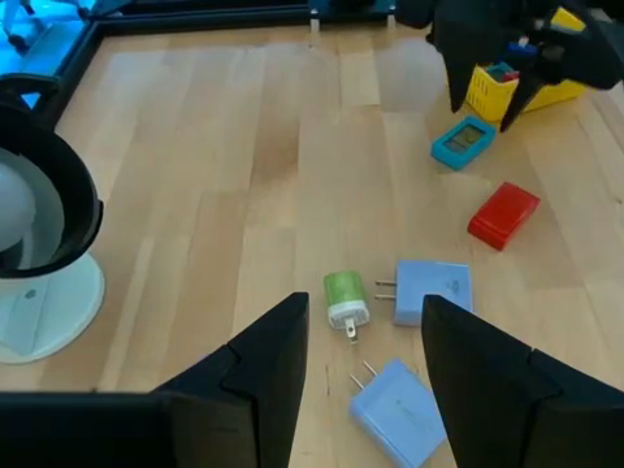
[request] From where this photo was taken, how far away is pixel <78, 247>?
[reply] 0.258 m.
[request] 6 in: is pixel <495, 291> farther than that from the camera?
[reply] Yes.
